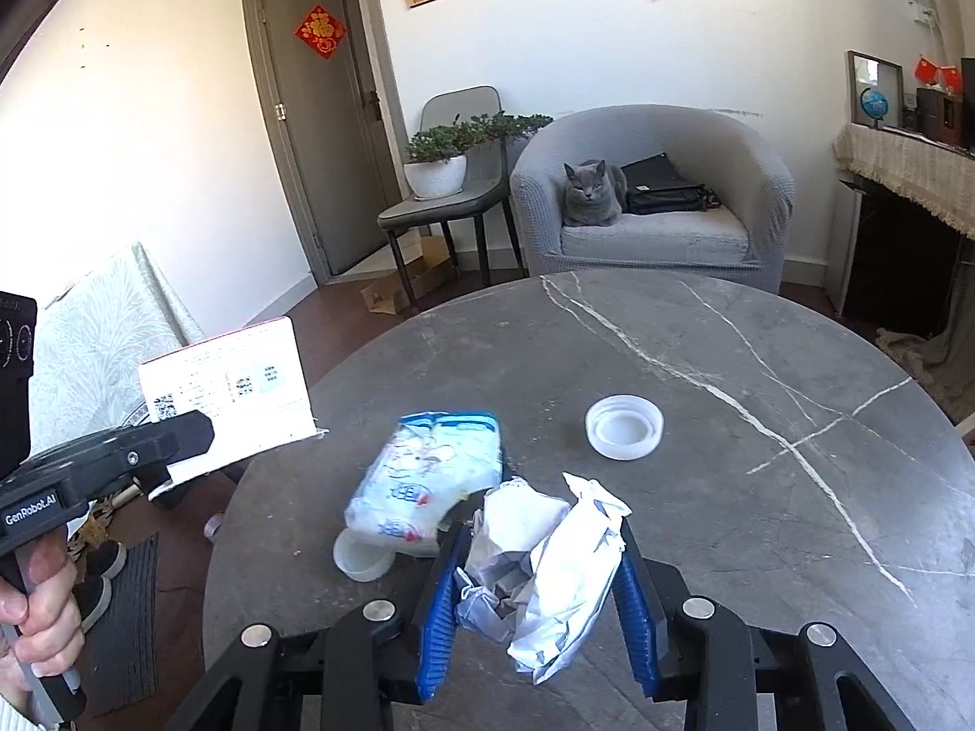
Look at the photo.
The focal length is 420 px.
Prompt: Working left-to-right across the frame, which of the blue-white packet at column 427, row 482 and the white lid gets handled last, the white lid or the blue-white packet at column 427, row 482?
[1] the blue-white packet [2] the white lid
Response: [2] the white lid

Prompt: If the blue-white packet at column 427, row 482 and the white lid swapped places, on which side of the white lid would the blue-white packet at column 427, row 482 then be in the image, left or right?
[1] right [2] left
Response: [1] right

